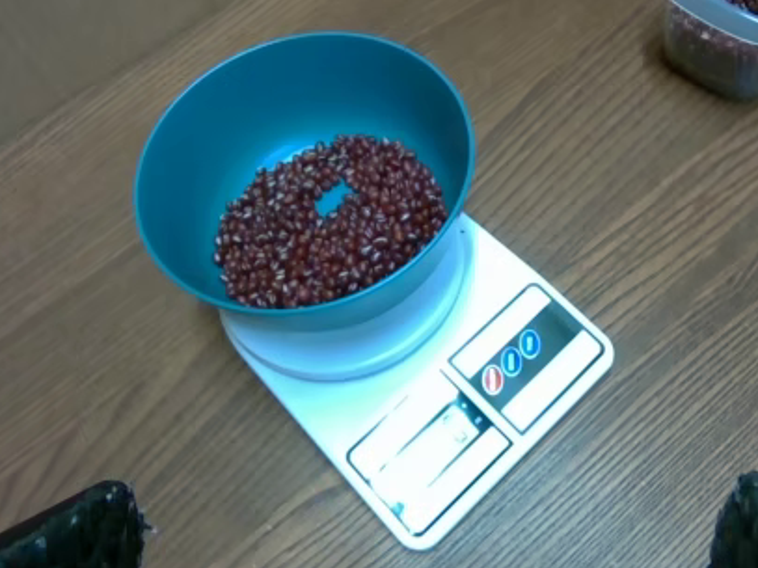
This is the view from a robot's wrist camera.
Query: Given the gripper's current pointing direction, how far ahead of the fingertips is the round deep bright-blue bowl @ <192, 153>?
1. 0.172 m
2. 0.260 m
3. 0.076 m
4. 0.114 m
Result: 2.
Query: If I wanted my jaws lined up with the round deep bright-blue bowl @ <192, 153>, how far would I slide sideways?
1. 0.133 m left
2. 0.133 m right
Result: 1.
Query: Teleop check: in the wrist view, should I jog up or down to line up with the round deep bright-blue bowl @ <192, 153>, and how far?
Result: 0.001 m up
